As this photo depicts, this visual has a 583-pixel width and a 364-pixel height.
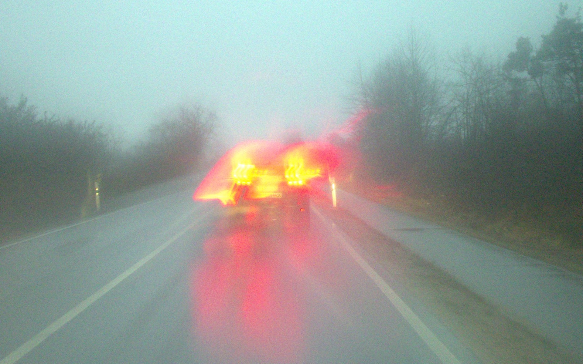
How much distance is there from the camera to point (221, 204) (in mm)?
21385

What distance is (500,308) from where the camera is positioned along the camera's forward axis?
12.3 m

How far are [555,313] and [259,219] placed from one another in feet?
33.7

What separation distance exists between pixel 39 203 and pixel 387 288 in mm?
29470

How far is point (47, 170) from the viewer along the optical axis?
4522 centimetres

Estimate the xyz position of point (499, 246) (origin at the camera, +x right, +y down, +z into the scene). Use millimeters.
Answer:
(4477, 1445, 22134)

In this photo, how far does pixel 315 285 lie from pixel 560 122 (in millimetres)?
33667

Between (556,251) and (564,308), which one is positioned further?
(556,251)

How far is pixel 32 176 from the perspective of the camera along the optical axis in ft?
133

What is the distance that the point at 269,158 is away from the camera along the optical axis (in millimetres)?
21598

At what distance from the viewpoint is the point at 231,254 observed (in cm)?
2142

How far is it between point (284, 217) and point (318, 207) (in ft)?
2.53

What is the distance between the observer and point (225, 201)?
70.3 ft

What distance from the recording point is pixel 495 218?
27861 mm

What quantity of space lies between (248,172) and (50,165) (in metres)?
26.3

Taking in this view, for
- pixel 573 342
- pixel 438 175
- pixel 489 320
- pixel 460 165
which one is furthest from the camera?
pixel 438 175

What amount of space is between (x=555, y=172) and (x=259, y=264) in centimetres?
2821

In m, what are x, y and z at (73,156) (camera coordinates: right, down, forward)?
(-10.39, -1.07, 50.10)

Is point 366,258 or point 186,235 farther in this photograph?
point 186,235

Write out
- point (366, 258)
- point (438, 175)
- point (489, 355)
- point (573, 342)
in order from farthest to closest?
point (438, 175) → point (366, 258) → point (573, 342) → point (489, 355)

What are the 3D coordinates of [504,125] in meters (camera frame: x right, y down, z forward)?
(11.35, -2.76, 54.91)

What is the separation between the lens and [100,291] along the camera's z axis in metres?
11.6

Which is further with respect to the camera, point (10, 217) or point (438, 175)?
point (438, 175)
